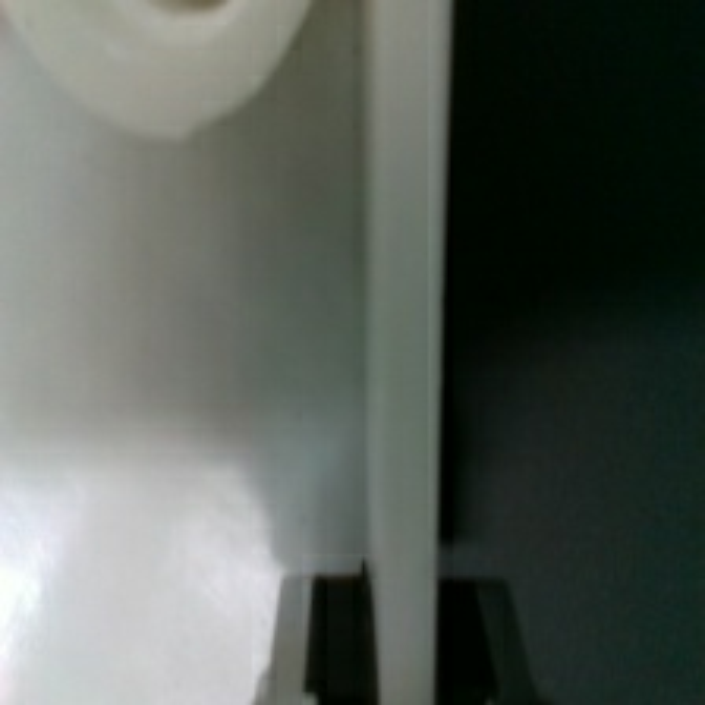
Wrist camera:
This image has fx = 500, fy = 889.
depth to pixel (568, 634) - 12 centimetres
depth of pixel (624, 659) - 12 centimetres
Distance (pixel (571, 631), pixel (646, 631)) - 2 centimetres
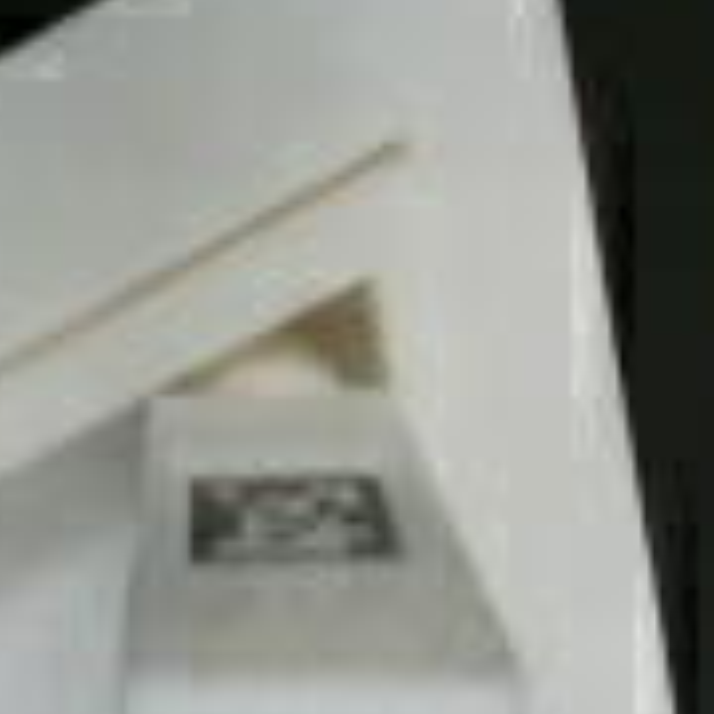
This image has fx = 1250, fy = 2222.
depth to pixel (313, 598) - 10 centimetres
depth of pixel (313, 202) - 15 centimetres
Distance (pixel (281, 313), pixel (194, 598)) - 5 centimetres
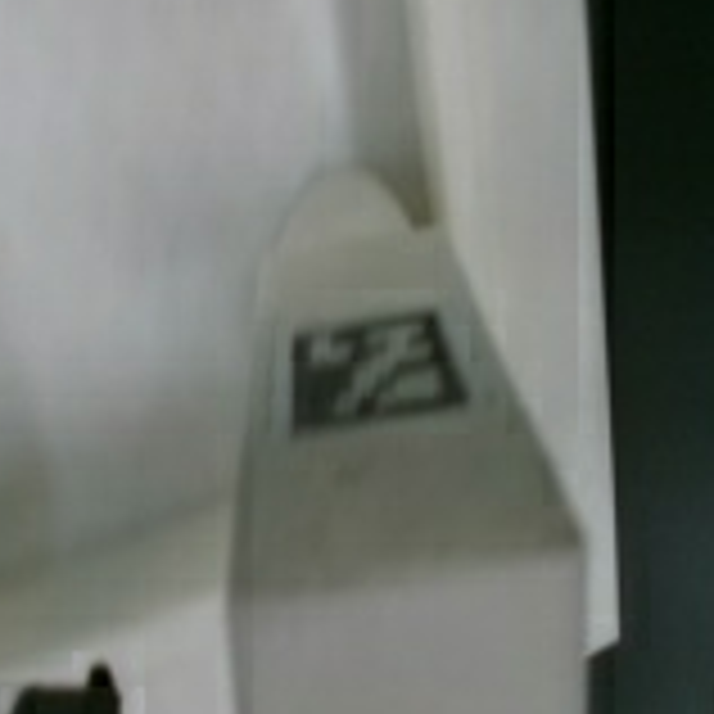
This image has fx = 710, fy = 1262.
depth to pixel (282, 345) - 10 centimetres
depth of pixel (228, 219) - 15 centimetres
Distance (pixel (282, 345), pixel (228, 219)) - 5 centimetres
